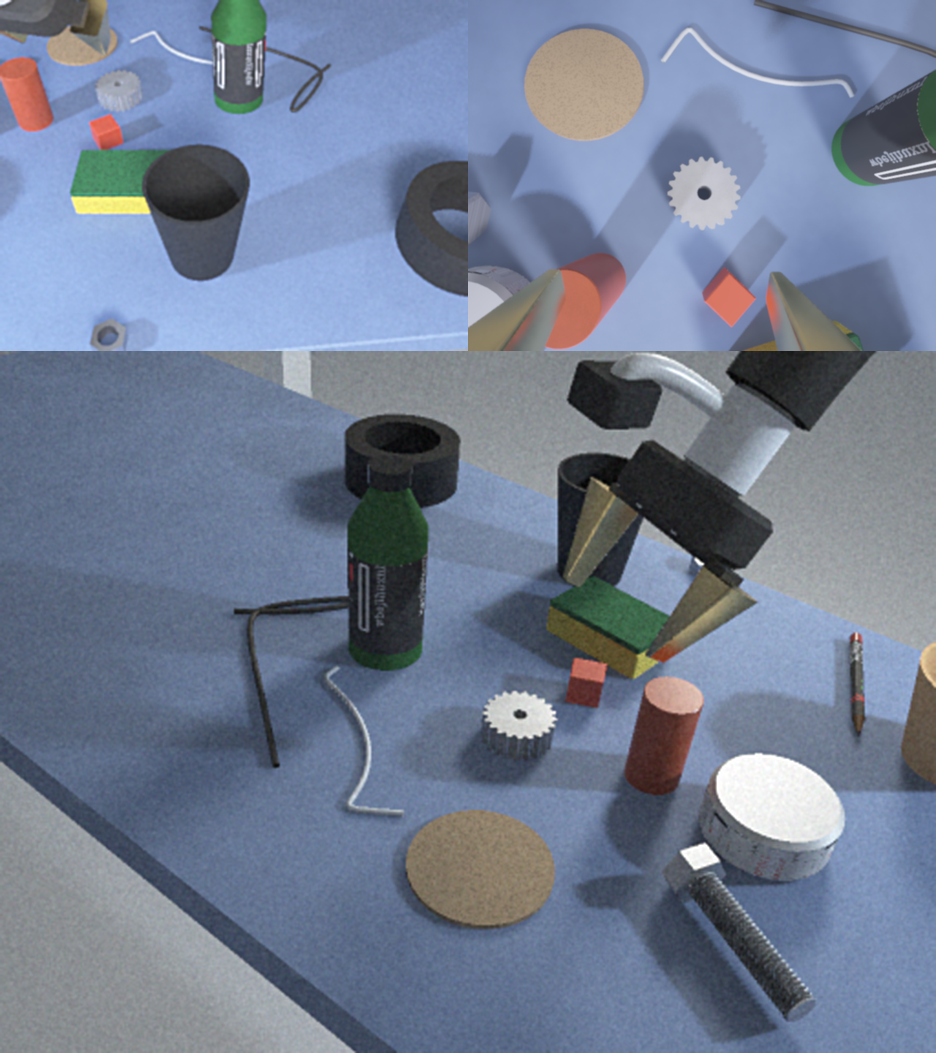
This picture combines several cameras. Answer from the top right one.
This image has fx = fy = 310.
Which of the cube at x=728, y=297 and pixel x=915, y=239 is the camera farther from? Pixel x=915, y=239.
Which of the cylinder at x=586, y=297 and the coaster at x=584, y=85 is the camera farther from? The coaster.
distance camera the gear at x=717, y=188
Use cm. Around 21.9 cm.
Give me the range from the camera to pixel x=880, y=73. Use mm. Around 263 mm.
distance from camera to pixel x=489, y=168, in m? Around 0.231 m.
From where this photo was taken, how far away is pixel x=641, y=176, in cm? Around 23.8 cm.
